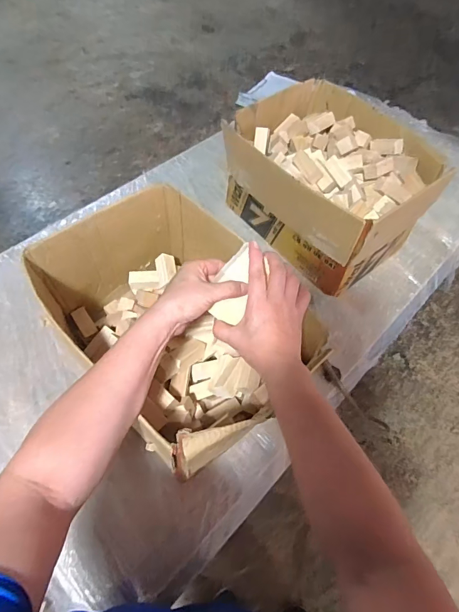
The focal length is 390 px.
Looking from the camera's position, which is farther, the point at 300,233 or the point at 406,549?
the point at 300,233

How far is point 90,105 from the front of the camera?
97.28 inches

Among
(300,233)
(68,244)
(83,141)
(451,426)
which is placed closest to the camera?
(68,244)

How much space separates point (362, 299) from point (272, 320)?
425 mm

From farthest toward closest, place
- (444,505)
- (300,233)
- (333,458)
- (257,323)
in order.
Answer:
(444,505)
(300,233)
(257,323)
(333,458)

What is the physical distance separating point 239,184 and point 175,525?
25.08 inches

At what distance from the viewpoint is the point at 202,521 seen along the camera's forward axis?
0.582 m

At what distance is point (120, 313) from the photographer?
0.634 metres

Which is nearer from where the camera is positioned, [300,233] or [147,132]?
[300,233]

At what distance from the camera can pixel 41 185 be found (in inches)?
82.74

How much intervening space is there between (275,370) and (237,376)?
0.472 ft

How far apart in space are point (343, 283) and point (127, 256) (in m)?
0.415

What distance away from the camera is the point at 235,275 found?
1.610ft

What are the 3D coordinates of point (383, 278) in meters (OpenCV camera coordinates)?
(0.329, -0.058, 0.843)

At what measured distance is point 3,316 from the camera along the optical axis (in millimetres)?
742

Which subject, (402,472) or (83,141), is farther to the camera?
(83,141)

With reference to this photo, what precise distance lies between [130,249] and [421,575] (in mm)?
605

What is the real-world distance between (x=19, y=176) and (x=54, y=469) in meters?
2.213

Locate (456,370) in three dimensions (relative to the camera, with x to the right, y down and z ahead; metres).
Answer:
(0.938, 0.265, 1.629)

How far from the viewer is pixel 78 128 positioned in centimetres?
233.0

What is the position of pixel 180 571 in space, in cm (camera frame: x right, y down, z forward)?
(-6.8, 37.1, 55.1)

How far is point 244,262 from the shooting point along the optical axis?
49.4 centimetres

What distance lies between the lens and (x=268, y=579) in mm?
1140
